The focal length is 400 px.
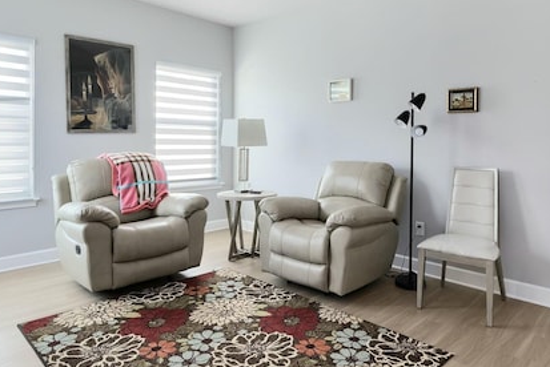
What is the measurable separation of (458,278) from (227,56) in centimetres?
385

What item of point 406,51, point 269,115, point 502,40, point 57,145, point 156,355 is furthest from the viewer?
point 269,115

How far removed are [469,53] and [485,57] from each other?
137 mm

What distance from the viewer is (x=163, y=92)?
4.84 metres

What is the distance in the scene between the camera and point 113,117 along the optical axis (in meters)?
4.44

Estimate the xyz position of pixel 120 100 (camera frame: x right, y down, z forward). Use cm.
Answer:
(-163, -91, 447)

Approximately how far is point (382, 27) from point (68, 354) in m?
3.40

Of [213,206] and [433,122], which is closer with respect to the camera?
[433,122]

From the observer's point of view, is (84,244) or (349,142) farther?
(349,142)

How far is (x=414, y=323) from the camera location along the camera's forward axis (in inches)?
103

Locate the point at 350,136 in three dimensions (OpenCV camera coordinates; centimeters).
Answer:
(78, -49, 401)

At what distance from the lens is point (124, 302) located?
308 centimetres

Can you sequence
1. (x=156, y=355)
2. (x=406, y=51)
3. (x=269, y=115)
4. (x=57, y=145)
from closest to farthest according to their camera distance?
(x=156, y=355)
(x=406, y=51)
(x=57, y=145)
(x=269, y=115)

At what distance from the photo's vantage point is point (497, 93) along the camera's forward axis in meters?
2.91

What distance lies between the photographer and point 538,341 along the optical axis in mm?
2313

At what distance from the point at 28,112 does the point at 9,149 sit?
365 millimetres

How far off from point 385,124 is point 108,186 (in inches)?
99.3

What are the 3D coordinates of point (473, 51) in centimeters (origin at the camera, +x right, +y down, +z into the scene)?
(161, -107, 301)

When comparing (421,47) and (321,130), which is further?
(321,130)

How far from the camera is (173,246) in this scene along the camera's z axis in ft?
11.0

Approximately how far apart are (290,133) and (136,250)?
86.6 inches

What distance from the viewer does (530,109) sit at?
2752 millimetres

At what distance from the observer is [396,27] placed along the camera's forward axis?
3.50m
